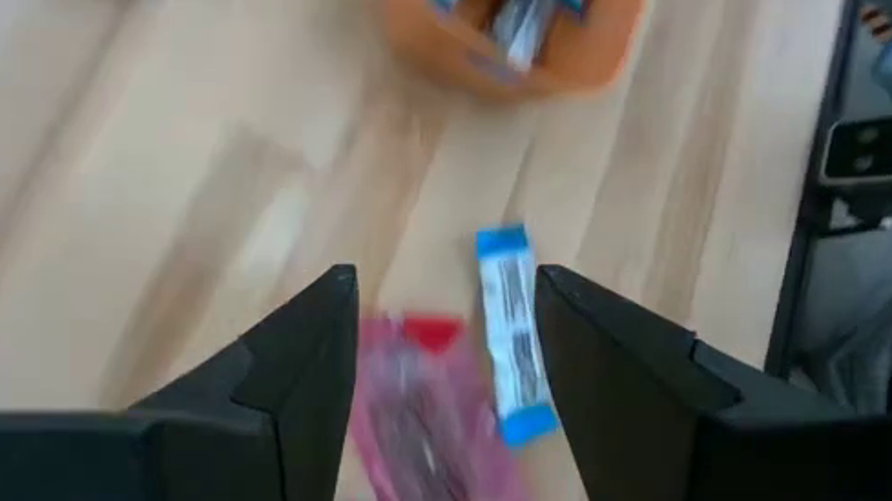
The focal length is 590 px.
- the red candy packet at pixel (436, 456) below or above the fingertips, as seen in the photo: below
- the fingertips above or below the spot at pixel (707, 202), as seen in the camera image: below
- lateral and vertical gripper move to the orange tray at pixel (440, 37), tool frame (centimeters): 0.7 right; 3.2 up
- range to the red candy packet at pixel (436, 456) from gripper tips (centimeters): 17.3
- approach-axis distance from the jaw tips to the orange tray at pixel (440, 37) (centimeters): 13.6
